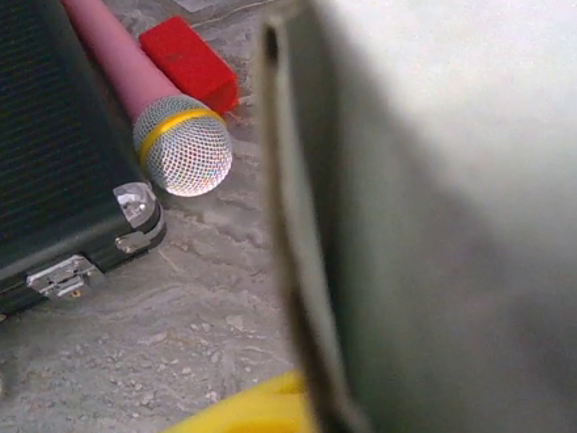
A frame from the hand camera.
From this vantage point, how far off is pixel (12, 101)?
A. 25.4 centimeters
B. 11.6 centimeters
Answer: A
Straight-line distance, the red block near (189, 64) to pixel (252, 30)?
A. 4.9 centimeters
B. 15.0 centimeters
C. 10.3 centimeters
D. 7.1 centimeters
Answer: D
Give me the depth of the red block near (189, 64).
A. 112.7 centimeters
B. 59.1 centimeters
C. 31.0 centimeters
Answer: C
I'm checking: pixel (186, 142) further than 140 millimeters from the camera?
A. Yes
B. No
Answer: A
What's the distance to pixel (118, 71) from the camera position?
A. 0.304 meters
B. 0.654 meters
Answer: A
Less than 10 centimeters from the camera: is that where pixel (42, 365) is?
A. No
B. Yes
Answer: A
